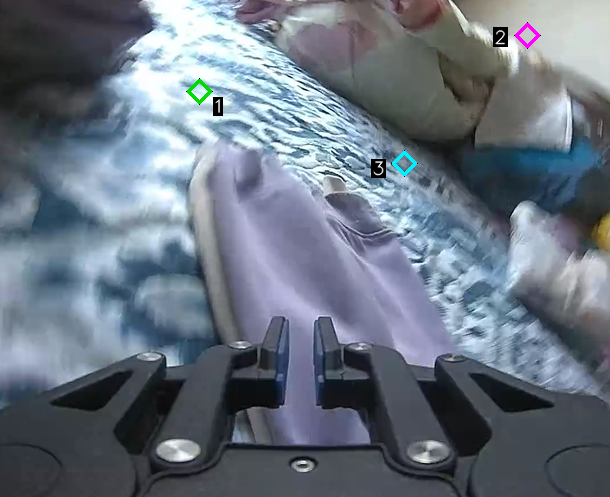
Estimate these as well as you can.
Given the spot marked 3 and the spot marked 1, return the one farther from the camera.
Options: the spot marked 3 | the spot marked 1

the spot marked 3

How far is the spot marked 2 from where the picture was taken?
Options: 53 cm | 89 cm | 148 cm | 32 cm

148 cm

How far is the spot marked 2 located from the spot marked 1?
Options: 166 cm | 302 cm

166 cm

